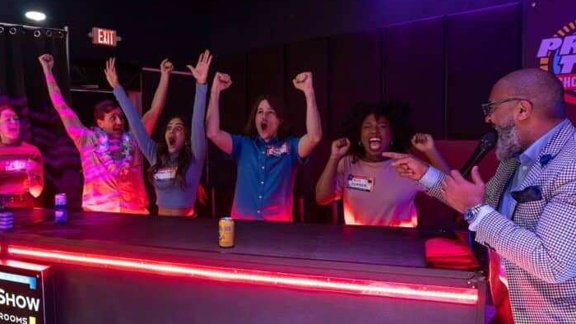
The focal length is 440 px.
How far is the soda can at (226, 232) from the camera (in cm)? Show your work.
Edges: (226, 217), (226, 248)
Real size ≈ 12.7 cm
Apparent size = 248 - 217 = 31 px
Depth = focal length · real size / apparent size = 440 · 12.7 / 31 = 180.3 cm
